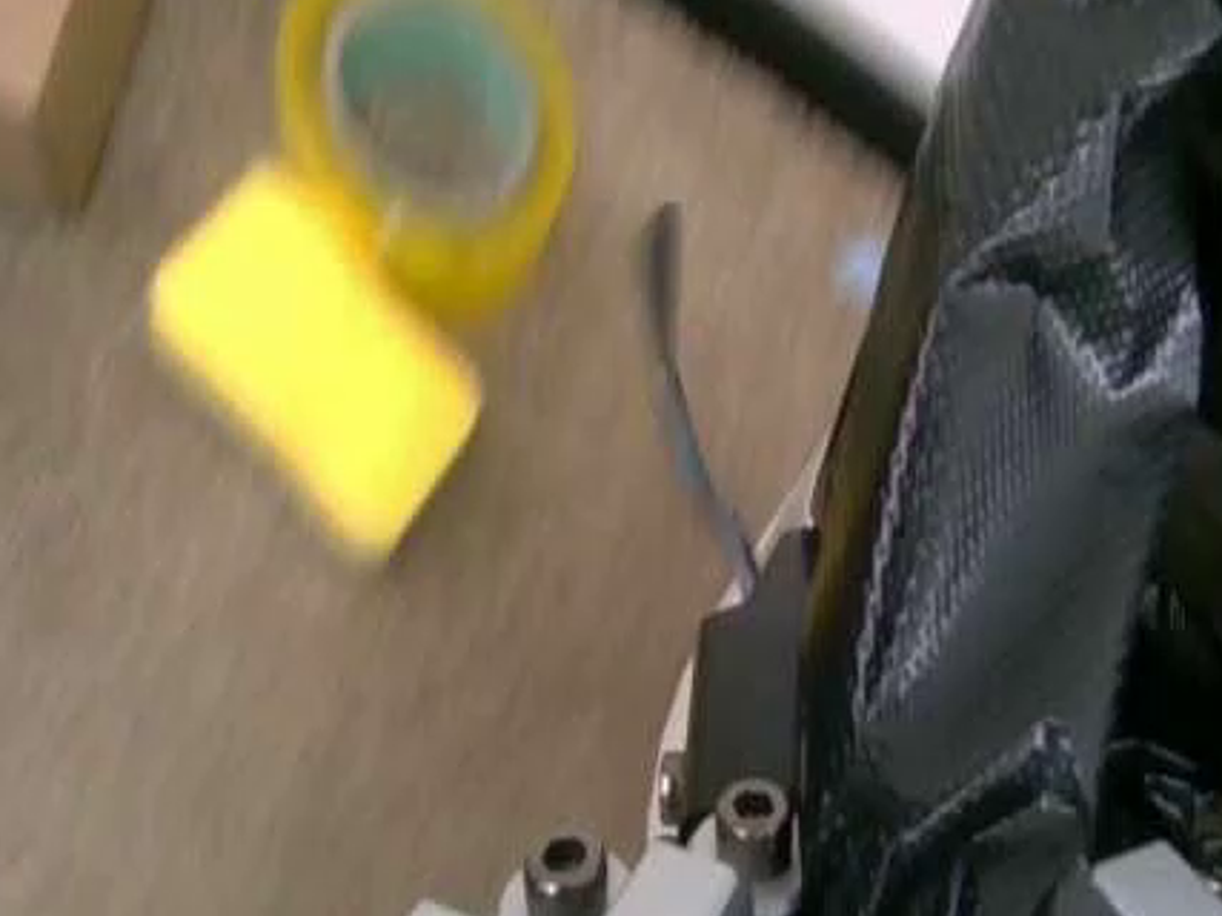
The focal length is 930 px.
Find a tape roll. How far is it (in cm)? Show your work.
Pixel: (427, 113)
Endpoints: (333, 199), (535, 17)
Apparent size = sqrt((535 - 333)^2 + (199 - 17)^2) = 272 px
Physical size: about 11.3 cm
Distance from the camera = focal length * physical size / apparent size = 930 * 11.3 / 272 = 38.6 cm
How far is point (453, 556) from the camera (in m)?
0.390
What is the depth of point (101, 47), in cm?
33.8
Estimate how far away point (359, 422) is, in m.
0.362
